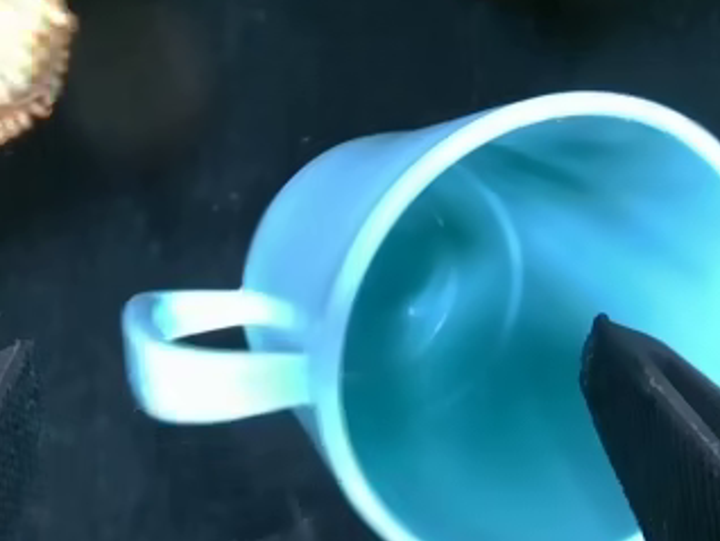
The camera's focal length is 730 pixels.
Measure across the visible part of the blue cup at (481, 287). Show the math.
Real size ≈ 6.9 cm
Opposite edges: (357, 512), (589, 92)
Size in pixels = √((589 − 357)² + (512 − 92)²) = 480 px
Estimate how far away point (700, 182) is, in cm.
11.3
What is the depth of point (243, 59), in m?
0.18
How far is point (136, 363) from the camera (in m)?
0.12
